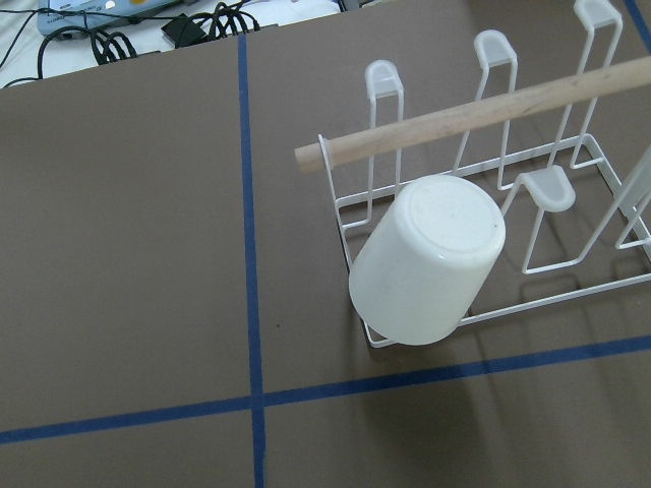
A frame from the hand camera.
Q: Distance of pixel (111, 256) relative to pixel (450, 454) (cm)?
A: Best guess: 33.7 centimetres.
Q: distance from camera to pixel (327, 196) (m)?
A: 0.431 metres or so.
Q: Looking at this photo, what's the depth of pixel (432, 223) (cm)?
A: Around 22.8 centimetres.
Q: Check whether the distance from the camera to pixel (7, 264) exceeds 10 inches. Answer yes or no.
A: yes
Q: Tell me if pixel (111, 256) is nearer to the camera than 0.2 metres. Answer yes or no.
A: no
